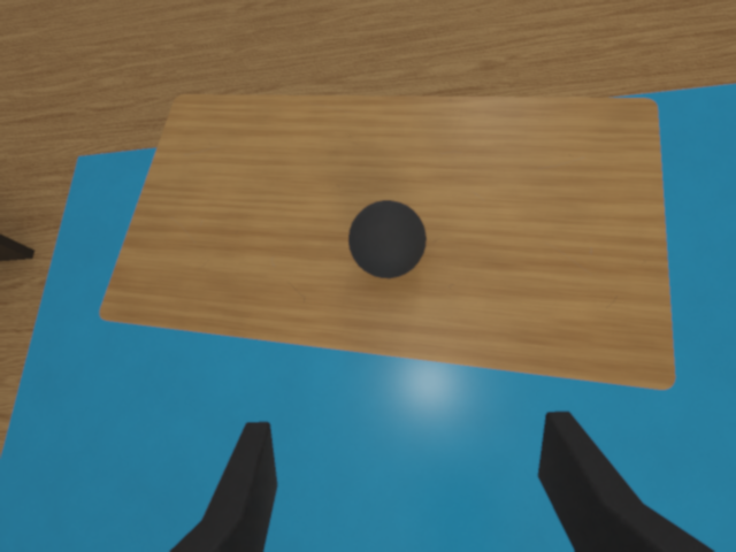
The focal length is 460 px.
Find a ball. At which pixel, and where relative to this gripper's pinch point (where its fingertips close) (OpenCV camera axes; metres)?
(386, 239), offset (0.005, -0.072, 0.244)

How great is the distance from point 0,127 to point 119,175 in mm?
1759

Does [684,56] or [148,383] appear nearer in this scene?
[148,383]

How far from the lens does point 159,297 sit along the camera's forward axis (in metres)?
0.45

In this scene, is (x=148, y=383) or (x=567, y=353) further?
(x=148, y=383)

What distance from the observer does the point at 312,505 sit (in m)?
0.36

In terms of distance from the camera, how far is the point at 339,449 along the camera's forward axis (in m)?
0.37

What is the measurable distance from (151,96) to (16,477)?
1614 mm

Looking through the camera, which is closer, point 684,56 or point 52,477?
point 52,477

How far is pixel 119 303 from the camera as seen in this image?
452 mm

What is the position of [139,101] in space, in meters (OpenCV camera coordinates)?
(-0.844, -0.644, 1.691)

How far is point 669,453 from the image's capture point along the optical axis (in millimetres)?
333

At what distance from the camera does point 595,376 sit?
35.8 cm

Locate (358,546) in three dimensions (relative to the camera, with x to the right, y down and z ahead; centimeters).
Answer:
(-0.7, 20.4, 34.5)

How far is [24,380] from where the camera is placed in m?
0.44

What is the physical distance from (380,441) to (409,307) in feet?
0.37

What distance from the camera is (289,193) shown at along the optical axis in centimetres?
46.4

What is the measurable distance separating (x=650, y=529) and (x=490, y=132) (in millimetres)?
420
